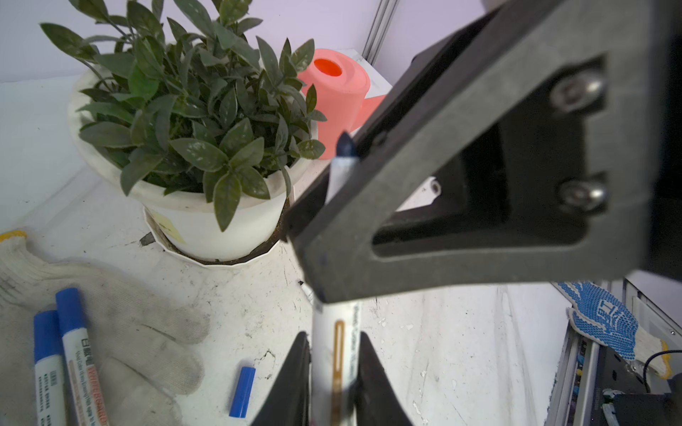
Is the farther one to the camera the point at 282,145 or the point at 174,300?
the point at 174,300

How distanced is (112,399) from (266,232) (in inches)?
6.56

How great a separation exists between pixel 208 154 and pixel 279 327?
0.195m

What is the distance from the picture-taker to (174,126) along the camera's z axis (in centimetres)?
13.2

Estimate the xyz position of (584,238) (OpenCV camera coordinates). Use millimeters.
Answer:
(56, 6, 54)

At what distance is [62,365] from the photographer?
0.596ft

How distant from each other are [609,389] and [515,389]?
0.518 ft

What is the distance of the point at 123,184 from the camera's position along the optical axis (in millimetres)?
118

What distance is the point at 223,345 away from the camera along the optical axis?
0.755ft

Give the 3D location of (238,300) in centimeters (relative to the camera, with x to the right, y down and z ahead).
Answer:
(-10.1, 9.0, 25.4)

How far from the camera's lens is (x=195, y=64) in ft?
0.448

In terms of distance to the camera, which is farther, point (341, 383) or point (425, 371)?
point (425, 371)

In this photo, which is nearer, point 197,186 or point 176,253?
point 197,186

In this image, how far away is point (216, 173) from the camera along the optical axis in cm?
12.7

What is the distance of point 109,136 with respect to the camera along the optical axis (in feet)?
0.379

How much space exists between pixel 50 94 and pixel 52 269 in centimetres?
23.6

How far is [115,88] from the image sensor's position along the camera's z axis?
15.4cm
